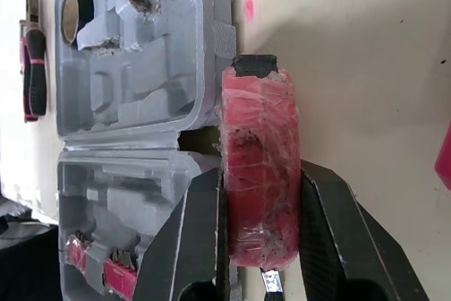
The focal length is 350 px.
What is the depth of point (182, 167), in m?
0.137
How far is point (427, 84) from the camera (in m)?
0.087
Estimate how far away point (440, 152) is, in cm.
7.5
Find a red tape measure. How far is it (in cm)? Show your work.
Position in the image: (260, 145)
Edge pixels: (255, 76), (267, 268)
Apparent size = √((267 - 255)² + (268 - 76)²) = 192 px
Actual size ≈ 4.5 cm
Depth = focal length × actual size / apparent size = 350 × 4.5 / 192 = 8.2 cm
